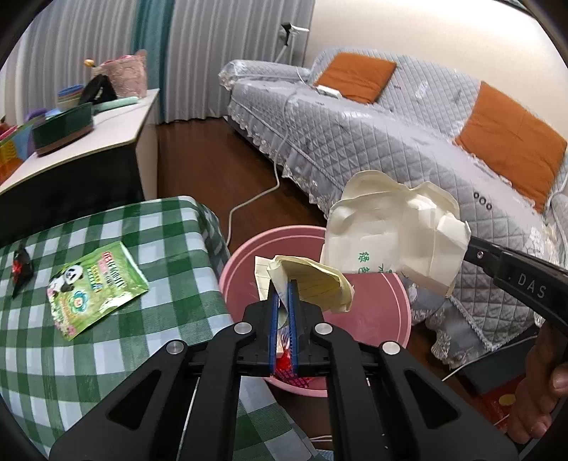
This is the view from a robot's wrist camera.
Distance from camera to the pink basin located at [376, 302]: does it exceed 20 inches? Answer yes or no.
no
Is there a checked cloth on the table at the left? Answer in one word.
Yes
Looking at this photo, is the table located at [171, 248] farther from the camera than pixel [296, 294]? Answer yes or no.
yes
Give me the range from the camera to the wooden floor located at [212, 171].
about 41.2 inches
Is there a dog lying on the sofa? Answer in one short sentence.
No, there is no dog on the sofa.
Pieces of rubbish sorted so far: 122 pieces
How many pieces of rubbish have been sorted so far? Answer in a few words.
122 pieces
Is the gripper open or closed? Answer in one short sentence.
The gripper's black fingers are open.
